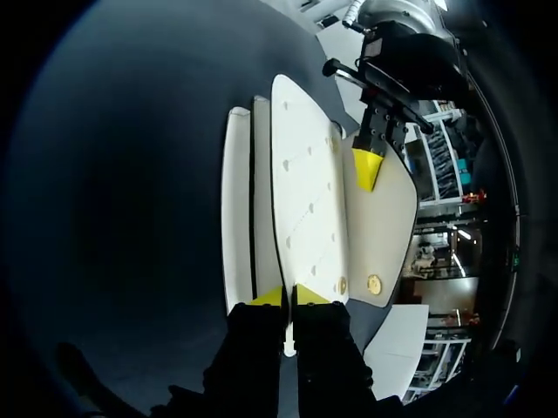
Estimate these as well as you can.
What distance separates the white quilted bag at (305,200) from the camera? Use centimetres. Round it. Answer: About 13cm.
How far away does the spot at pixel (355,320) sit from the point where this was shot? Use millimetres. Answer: Looks like 295mm.
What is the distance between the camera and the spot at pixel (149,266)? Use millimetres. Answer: 91mm from the camera.
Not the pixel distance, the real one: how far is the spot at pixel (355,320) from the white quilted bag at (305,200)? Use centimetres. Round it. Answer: I'd say 29cm.
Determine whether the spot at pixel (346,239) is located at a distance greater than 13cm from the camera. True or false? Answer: true
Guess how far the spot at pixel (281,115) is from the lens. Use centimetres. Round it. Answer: 12cm or so.
